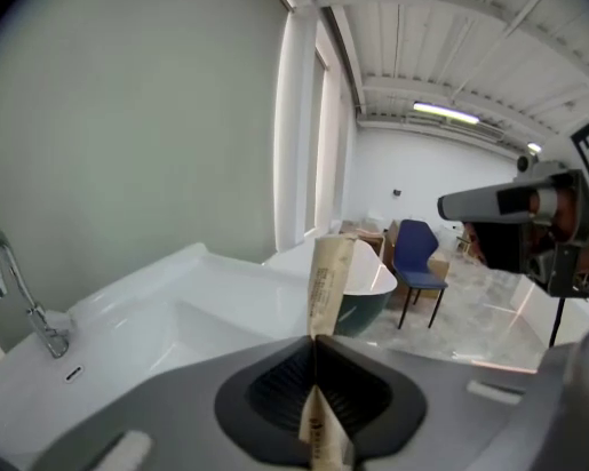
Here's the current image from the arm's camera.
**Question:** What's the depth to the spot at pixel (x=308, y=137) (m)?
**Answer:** Roughly 1.282 meters.

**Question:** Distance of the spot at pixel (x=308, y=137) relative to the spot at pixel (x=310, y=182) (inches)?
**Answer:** Roughly 27.9 inches.

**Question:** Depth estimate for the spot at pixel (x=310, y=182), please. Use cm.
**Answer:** Roughly 196.8 centimeters.

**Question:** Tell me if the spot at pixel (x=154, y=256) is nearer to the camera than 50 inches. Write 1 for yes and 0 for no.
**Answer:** 1

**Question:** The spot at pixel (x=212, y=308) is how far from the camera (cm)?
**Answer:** Roughly 35.8 centimeters.

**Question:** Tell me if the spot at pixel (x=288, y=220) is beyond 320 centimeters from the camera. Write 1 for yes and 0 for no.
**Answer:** 0

